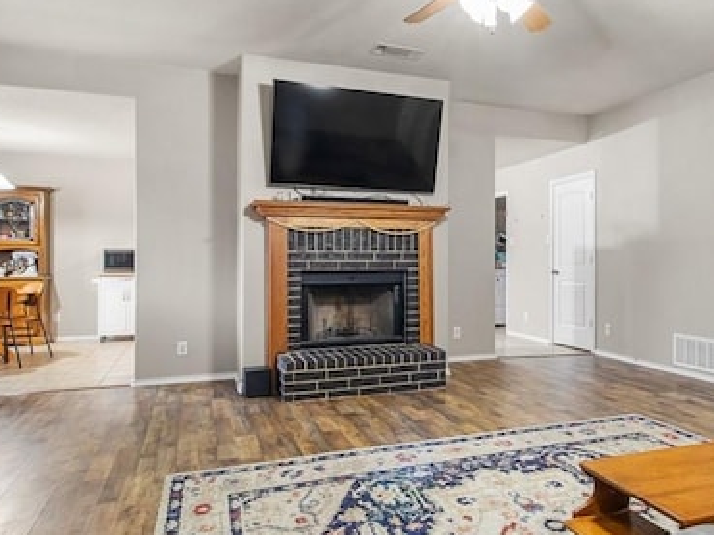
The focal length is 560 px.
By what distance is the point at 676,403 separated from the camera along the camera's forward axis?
376 centimetres

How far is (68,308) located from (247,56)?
5203 mm

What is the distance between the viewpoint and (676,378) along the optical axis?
4.58 metres

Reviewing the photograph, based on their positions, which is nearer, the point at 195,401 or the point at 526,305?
the point at 195,401

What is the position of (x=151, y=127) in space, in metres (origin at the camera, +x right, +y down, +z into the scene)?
(-1.67, -1.15, 4.93)

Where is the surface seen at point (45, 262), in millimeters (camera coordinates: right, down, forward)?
(-4036, -55, 8023)

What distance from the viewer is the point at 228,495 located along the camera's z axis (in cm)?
256

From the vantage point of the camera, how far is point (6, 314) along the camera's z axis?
242 inches

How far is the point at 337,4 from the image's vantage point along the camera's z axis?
11.9ft

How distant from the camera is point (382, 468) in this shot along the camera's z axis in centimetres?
278

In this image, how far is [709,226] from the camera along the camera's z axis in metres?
4.46

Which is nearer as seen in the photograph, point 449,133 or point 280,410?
point 280,410

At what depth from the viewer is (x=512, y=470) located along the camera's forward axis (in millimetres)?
2650

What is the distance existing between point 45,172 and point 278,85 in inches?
199

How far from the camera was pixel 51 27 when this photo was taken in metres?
4.22

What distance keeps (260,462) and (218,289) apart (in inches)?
93.3

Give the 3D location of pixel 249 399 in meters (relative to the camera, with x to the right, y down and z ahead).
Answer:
(-0.78, 0.99, 4.35)

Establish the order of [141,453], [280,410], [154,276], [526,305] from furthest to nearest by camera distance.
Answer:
[526,305], [154,276], [280,410], [141,453]

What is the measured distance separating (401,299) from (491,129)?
2163 mm

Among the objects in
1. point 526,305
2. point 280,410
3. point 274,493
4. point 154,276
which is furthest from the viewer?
point 526,305

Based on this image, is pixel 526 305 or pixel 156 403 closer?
pixel 156 403

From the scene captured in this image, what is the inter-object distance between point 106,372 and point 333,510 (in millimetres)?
4015

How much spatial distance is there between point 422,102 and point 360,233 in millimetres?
1254
